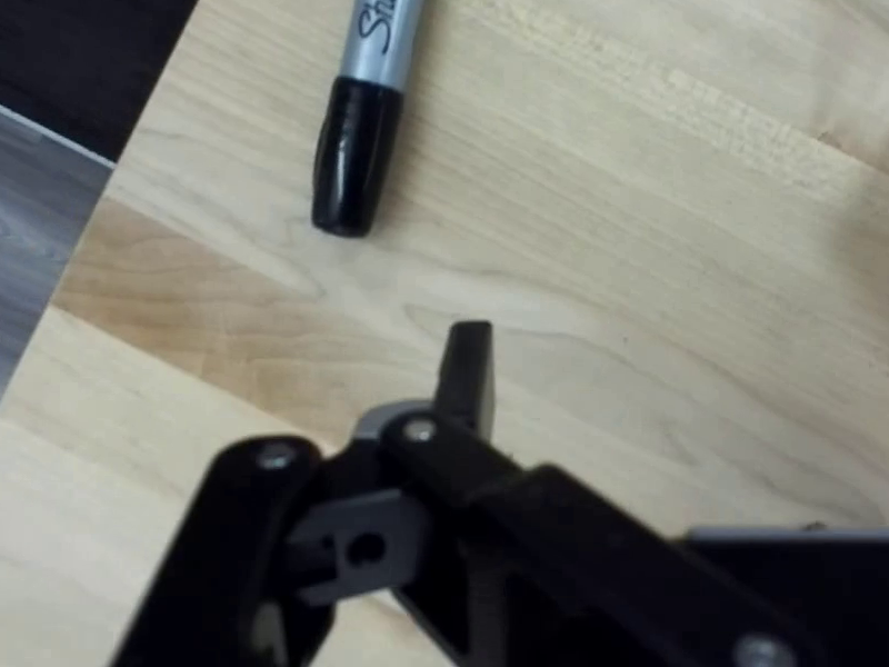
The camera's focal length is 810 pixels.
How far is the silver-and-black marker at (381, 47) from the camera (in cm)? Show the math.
True size ≈ 2.0 cm
Opposite edges: (348, 39), (412, 55)
Apparent size = sqrt((412 - 348)^2 + (55 - 39)^2) = 66 px
Depth = focal length * true size / apparent size = 810 * 2.0 / 66 = 24.5 cm
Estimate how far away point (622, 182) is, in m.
0.278
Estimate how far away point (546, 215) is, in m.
0.278
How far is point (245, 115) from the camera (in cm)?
27.7
